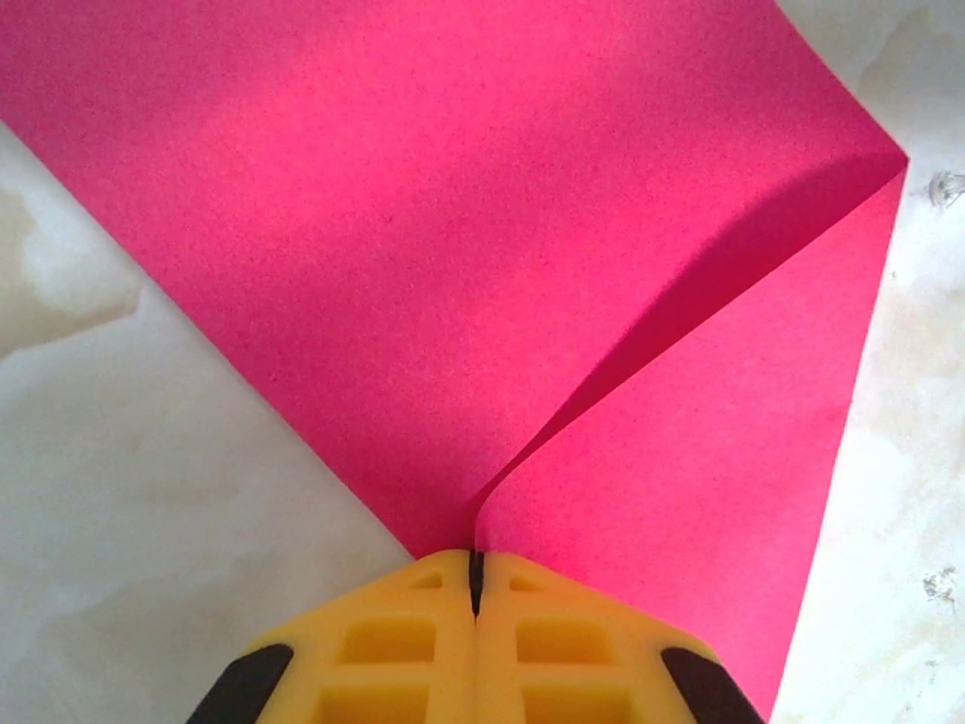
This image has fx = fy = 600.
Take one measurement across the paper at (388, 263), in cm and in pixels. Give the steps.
Physical size ≈ 12.7 cm
Edges: (66, 185), (852, 377)
Size in the image = sqrt((852 - 66)^2 + (377 - 185)^2) = 809 px
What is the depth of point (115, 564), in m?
0.082
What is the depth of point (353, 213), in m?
0.082
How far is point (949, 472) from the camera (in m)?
0.116
